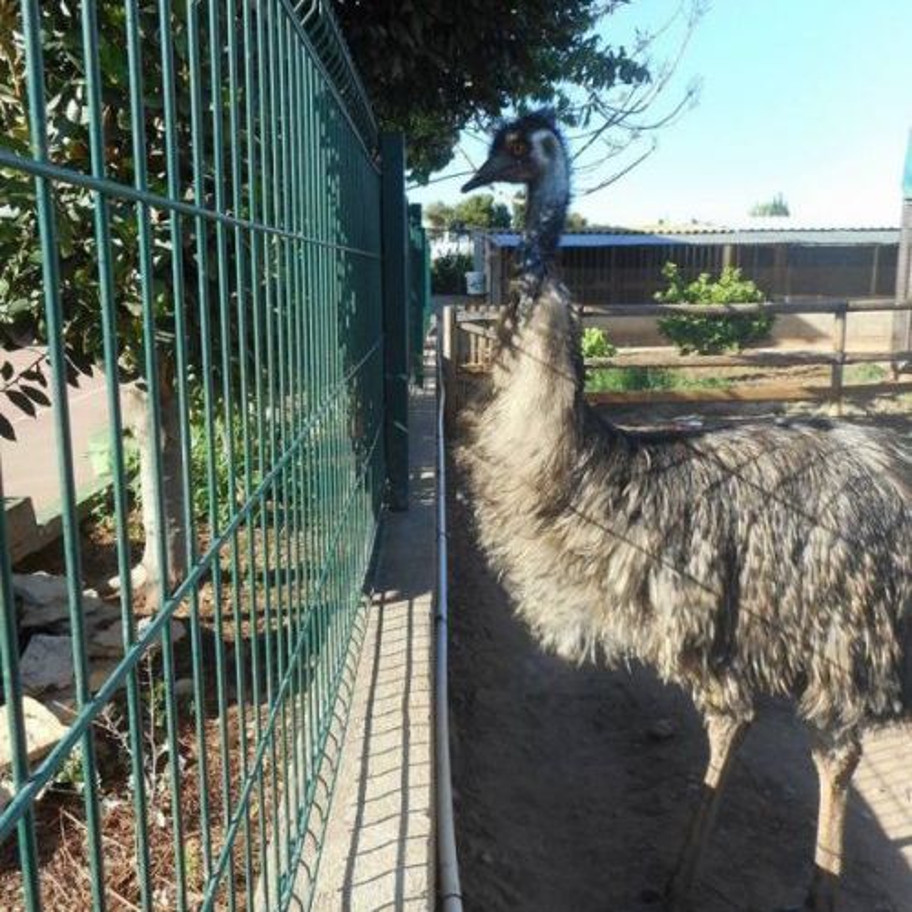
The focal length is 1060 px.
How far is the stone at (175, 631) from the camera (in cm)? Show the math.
Endpoints: (136, 630), (186, 632)
Physical size ≈ 14.6 cm
Size in pixels = √((186 - 136)² + (632 - 630)²) = 50 px
Depth = focal length × physical size / size in pixels = 1060 × 14.6 / 50 = 309.5 cm
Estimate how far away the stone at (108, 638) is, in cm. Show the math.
Endpoints: (114, 621), (114, 657)
Physical size ≈ 9.8 cm
Size in pixels = 657 - 621 = 36 px
Depth = focal length × physical size / size in pixels = 1060 × 9.8 / 36 = 288.6 cm
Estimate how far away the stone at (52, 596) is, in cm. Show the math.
Endpoints: (18, 620), (109, 607)
Physical size ≈ 25.4 cm
Size in pixels = √((109 - 18)² + (620 - 607)²) = 92 px
Depth = focal length × physical size / size in pixels = 1060 × 25.4 / 92 = 292.7 cm
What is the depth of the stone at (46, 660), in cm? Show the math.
Endpoints: (41, 633), (41, 693)
Physical size ≈ 15.3 cm
Size in pixels = 693 - 633 = 60 px
Depth = focal length × physical size / size in pixels = 1060 × 15.3 / 60 = 270.3 cm
